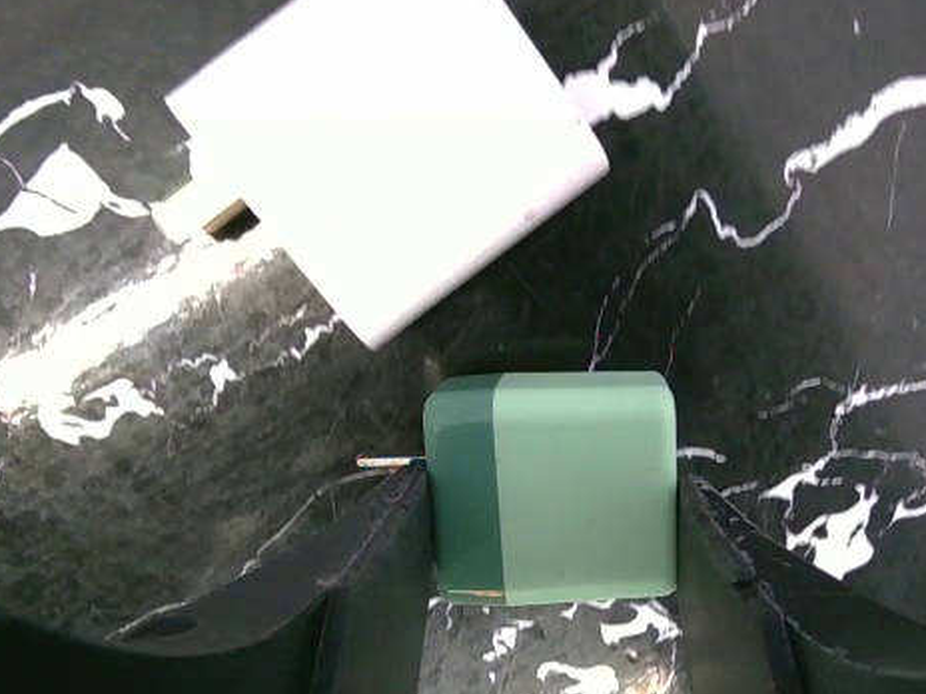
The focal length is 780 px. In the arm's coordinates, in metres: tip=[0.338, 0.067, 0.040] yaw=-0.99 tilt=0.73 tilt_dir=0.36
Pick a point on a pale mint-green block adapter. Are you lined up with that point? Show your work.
Pale mint-green block adapter: at (549, 465)
Where the gripper would land if lowered straight down: (557, 499)
Error right in the picture ≈ -0.003 m
Error up in the picture ≈ 0.009 m
Picture right, in the arm's axes = (cos(yaw), sin(yaw)) = (cos(-0.99), sin(-0.99)) = (0.549, -0.836)
Picture up, in the arm's axes = (-sin(yaw), cos(yaw)) = (0.836, 0.549)
Move = error right * picture right + error up * picture up = -0.003 * (0.549, -0.836) + 0.009 * (0.836, 0.549) = (0.006, 0.007) m
Target = tip + move = (0.338, 0.067) + (0.006, 0.007) = (0.344, 0.074) m
Length of the move = sqrt(0.006^2 + 0.007^2) = 0.009 m
Lined up (within 0.02 m)? 0.009 < 0.02, so yes
